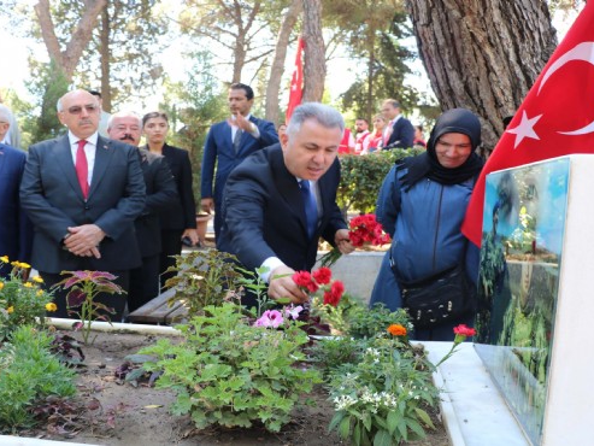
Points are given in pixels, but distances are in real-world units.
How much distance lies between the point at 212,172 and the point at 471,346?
506 centimetres

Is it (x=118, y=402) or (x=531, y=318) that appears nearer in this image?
(x=531, y=318)

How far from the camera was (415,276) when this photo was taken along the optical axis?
11.5ft

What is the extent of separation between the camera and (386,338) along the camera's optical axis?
2.57 meters

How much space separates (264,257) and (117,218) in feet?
5.25

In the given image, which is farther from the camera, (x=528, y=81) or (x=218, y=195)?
(x=218, y=195)

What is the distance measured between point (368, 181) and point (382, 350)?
22.5 ft

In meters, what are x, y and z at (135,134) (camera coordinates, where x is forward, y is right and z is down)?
(6.04, -1.38, -0.76)

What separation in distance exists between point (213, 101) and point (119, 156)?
23.6 feet

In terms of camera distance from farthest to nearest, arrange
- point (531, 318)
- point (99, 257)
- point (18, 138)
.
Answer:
point (18, 138)
point (99, 257)
point (531, 318)

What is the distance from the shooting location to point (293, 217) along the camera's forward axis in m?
3.49

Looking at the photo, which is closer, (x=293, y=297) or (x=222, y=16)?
(x=293, y=297)

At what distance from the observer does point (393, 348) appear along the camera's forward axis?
2331mm

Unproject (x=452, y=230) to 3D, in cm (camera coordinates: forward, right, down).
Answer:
(343, 74, 4)

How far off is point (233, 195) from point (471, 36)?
6.48ft

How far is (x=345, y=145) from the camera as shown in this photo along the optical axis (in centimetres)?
1338

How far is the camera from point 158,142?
6.62 m

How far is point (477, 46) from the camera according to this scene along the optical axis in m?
4.40

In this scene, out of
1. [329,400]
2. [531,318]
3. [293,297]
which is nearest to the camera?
[531,318]

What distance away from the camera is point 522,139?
10.2ft

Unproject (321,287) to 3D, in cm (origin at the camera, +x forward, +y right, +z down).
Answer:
(263, 9, 24)

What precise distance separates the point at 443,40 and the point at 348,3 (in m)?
16.3

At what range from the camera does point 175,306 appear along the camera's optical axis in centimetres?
430
